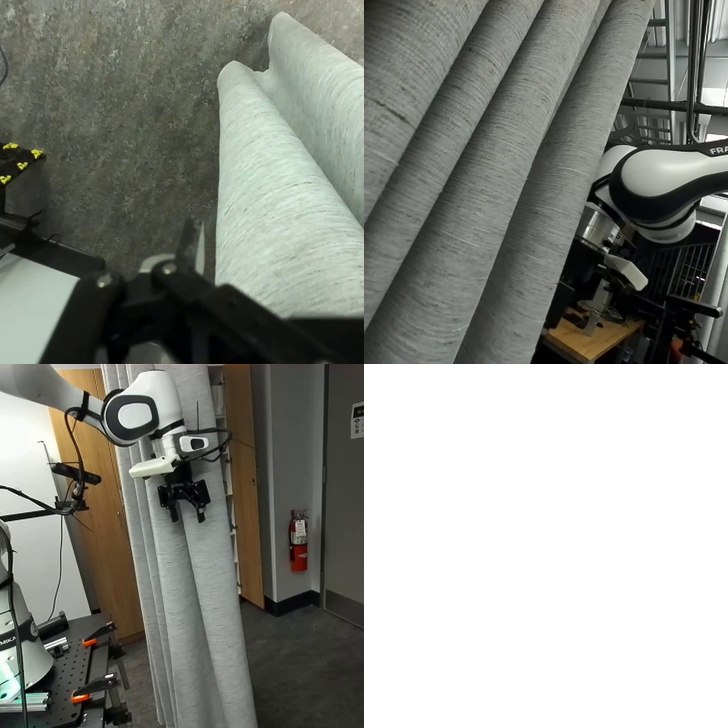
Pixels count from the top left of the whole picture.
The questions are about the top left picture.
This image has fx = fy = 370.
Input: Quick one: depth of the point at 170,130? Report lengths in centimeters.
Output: 156.8 centimeters
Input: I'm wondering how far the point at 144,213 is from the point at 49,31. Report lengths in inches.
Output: 32.9 inches
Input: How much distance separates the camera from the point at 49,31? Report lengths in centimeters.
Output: 148.1 centimeters
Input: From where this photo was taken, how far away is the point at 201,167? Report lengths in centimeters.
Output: 161.3 centimeters
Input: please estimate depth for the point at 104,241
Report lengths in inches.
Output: 73.2 inches
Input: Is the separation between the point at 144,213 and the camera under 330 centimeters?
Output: yep
